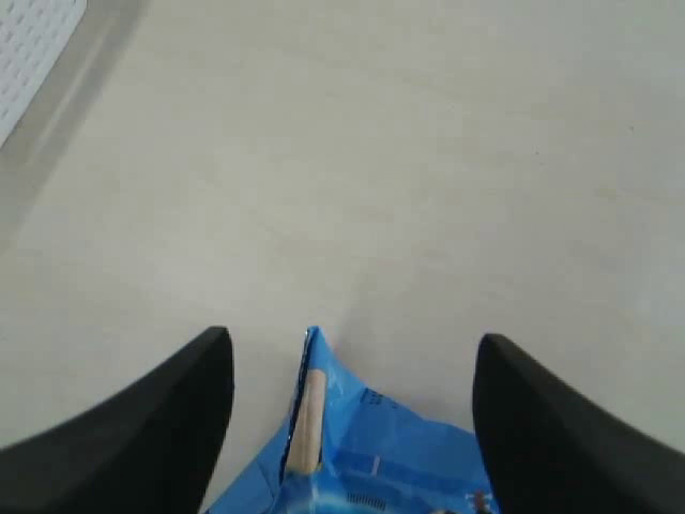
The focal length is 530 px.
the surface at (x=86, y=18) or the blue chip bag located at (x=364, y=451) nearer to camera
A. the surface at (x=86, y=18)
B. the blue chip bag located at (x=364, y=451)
B
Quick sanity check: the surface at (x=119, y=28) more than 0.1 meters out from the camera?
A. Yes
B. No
A
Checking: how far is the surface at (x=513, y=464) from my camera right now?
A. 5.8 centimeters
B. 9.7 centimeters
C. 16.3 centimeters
B
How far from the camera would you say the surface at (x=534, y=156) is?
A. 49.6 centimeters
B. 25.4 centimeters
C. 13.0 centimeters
B
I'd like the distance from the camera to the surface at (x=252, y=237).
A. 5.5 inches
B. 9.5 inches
B
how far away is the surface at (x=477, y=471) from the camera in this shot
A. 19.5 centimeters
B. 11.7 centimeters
A
